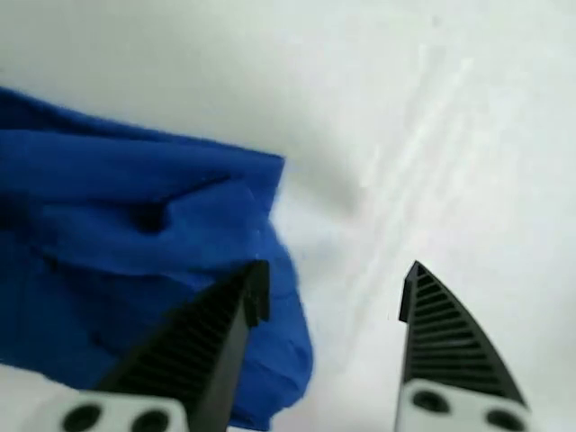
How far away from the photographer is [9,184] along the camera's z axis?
10.9 centimetres

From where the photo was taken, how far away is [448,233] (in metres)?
0.145

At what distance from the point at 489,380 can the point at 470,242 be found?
0.076 m

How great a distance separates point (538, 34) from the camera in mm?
117

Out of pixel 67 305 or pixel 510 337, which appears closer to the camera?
pixel 67 305

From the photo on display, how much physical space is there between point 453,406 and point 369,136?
82 mm

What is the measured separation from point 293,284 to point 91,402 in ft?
0.255

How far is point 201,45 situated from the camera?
11.6 centimetres

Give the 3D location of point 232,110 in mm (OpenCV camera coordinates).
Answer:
(-17, -32, 124)

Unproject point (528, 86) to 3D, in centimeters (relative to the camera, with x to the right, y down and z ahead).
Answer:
(7.3, -3.9, 12.3)

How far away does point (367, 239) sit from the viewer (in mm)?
146

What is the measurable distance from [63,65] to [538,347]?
8.03 inches

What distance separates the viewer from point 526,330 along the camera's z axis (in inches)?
6.57

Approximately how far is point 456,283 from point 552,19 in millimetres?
92

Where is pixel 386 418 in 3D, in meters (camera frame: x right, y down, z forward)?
(0.045, 0.093, 0.188)

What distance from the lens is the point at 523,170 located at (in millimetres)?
135

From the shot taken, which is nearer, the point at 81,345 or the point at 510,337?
the point at 81,345

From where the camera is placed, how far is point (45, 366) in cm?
13.4

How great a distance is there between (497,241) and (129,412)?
13.1cm

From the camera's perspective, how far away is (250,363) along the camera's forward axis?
0.146 metres
